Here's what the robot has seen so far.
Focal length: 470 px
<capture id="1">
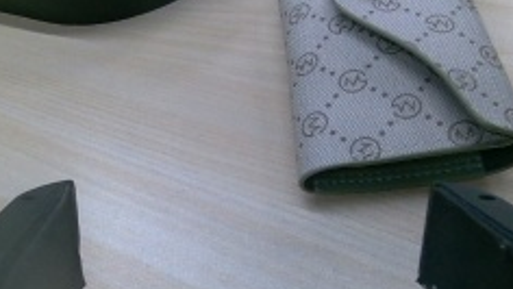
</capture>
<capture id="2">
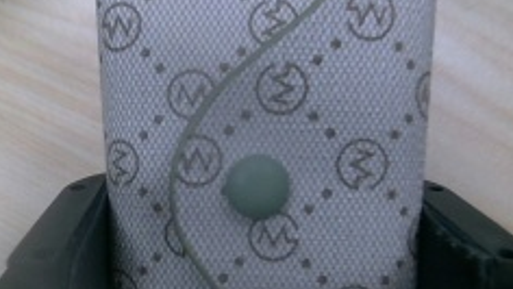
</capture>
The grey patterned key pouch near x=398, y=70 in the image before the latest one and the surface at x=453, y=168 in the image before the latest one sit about 34mm from each other.
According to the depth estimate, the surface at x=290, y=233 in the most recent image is 78mm from the camera.
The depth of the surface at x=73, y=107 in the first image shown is 194mm.
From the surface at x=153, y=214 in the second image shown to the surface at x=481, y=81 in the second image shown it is 102mm.
